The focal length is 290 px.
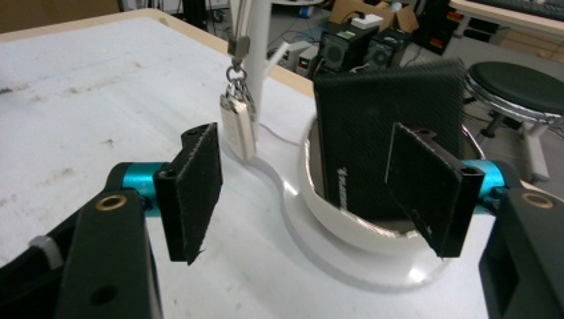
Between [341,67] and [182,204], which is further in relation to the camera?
[341,67]

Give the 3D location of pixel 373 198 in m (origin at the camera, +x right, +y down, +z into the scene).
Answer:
(0.066, 0.028, 0.207)

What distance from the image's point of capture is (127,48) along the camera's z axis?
0.47 metres

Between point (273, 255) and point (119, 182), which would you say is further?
point (273, 255)

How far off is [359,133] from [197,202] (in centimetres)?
14.3

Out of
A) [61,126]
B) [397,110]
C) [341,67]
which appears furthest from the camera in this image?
[341,67]

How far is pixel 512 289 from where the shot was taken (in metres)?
0.06

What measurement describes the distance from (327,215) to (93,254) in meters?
0.17

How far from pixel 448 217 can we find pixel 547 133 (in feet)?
7.14

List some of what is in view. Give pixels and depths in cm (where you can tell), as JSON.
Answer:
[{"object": "black wallet", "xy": [389, 113], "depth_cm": 19.4}, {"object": "white stand", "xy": [257, 40]}, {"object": "pale key fob", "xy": [238, 130]}, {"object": "white bowl", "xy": [359, 233], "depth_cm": 19.4}]

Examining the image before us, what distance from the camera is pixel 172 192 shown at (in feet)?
0.24

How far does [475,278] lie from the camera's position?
0.805 feet

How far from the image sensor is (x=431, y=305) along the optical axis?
0.22 m

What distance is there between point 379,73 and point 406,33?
1.75 meters

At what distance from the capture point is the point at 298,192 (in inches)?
10.57

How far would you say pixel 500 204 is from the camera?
0.07 meters

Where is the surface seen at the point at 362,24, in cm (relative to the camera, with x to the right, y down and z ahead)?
(44.2, -73.6, 157.4)

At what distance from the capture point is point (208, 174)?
9.4 centimetres
